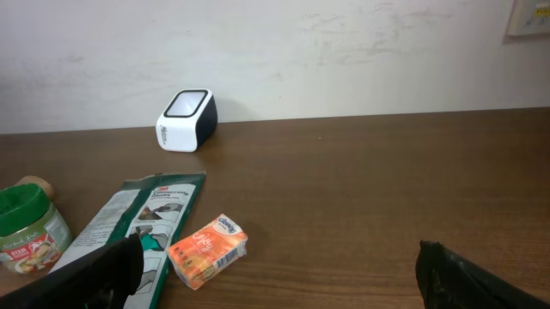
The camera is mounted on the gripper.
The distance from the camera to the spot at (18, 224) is 28.9 centimeters.
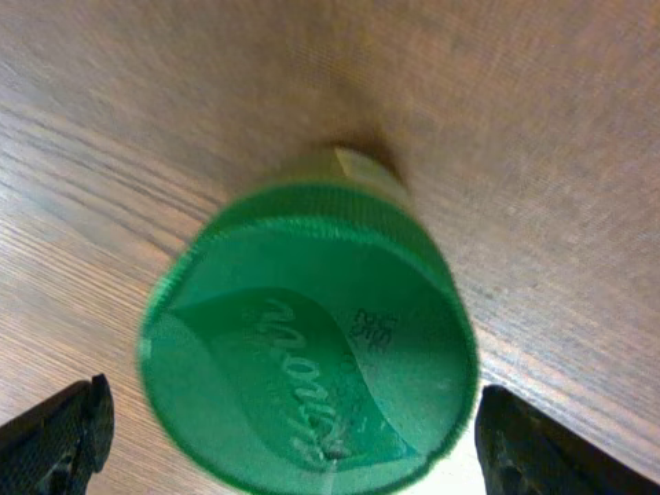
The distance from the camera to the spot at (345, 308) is 7.9 centimeters.
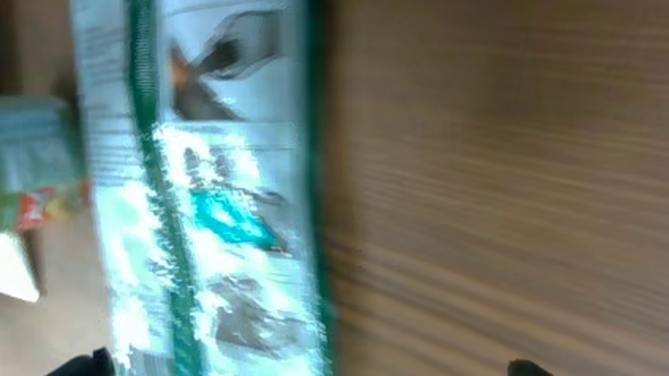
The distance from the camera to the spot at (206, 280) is 20.8 centimeters.
